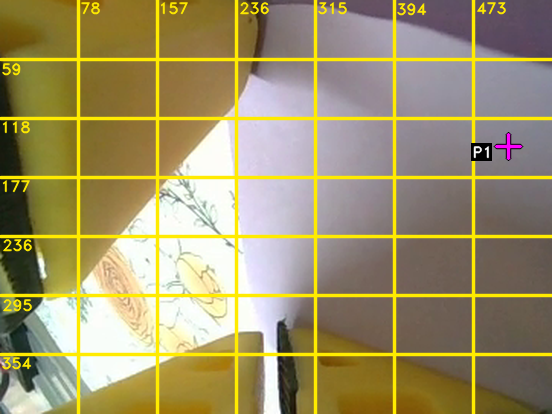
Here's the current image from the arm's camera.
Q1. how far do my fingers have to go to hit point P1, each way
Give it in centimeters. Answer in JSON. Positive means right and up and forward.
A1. {"right_cm": 2.3, "up_cm": 4.5, "forward_cm": -1.7}

